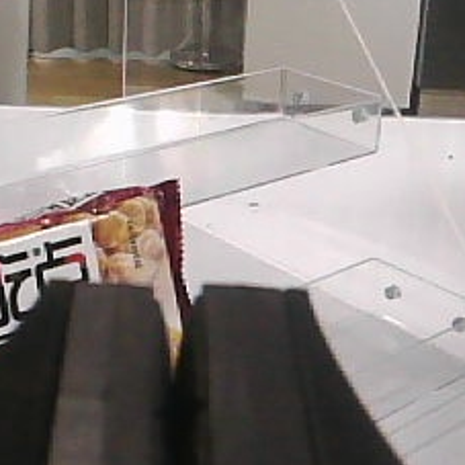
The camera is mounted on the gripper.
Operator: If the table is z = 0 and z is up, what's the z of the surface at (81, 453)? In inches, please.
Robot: 8.8 inches
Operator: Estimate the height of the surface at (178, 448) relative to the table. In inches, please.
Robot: 8.7 inches
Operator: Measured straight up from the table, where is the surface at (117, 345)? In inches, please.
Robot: 8.8 inches
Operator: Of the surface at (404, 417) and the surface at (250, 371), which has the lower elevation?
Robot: the surface at (404, 417)
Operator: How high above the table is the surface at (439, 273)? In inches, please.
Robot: 0.0 inches
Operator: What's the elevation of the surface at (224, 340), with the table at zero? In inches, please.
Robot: 8.8 inches
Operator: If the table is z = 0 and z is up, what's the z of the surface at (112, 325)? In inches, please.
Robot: 8.8 inches
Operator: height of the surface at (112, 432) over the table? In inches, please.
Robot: 8.8 inches
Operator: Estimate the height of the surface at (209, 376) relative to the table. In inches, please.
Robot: 8.8 inches
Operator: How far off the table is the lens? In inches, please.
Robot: 10.8 inches
